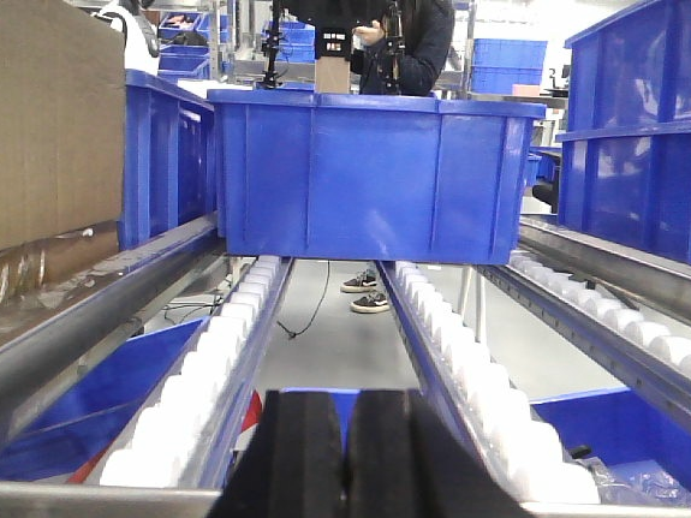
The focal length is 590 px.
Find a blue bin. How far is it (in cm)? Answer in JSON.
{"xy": [374, 176], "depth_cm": 62.8}
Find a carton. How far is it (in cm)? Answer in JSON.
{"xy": [25, 132], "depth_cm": 34.1}
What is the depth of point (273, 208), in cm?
64.1
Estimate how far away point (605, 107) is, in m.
0.873
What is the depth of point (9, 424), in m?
0.284
